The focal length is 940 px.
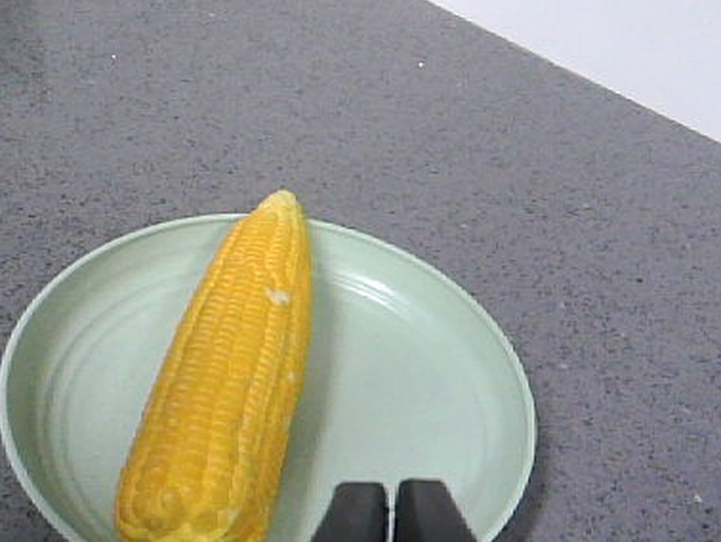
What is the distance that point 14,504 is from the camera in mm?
317

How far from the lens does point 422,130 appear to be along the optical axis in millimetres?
547

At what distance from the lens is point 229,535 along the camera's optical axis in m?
0.281

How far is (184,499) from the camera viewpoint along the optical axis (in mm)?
278

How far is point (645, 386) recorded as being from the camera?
1.355 ft

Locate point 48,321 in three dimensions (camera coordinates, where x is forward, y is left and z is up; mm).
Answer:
(356, 116, -19)

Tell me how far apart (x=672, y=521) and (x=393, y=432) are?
0.113 metres

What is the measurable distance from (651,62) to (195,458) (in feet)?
1.469

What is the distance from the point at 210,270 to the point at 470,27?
1.208ft

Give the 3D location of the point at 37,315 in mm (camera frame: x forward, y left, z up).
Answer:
(351, 118, -17)

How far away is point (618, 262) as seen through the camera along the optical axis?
1.578ft

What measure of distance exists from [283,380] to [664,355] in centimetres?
19.9

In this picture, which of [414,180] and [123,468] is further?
[414,180]

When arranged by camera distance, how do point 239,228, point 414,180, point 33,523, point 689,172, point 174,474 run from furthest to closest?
point 689,172
point 414,180
point 239,228
point 33,523
point 174,474

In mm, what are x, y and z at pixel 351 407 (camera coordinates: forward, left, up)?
(366, 3, -53)

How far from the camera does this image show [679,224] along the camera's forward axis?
0.518m

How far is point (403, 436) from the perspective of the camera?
14.09 inches

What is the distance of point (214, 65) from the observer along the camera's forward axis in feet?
1.841

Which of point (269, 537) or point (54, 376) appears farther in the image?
point (54, 376)

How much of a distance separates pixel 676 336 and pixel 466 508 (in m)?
0.171

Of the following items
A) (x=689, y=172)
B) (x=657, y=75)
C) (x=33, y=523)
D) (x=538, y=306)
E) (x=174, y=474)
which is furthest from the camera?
(x=657, y=75)

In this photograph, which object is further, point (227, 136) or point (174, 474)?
point (227, 136)

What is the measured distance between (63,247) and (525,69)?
0.338 meters
